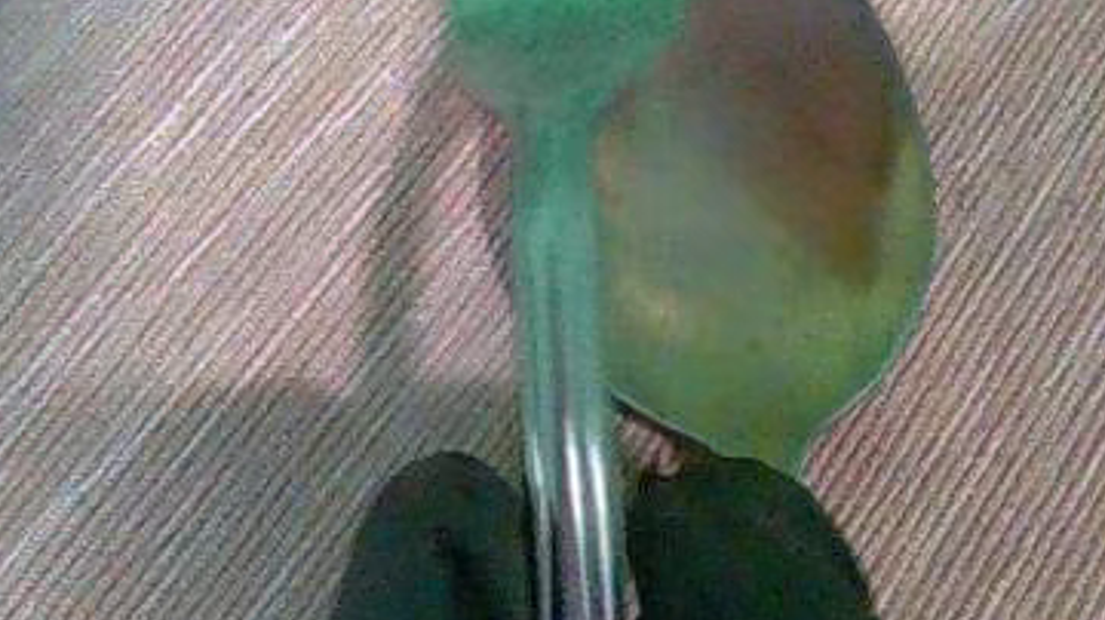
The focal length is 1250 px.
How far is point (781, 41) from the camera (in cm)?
11.5
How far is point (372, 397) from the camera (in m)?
0.109
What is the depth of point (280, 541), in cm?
10.6
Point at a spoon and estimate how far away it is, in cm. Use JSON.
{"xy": [765, 173], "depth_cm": 11.0}
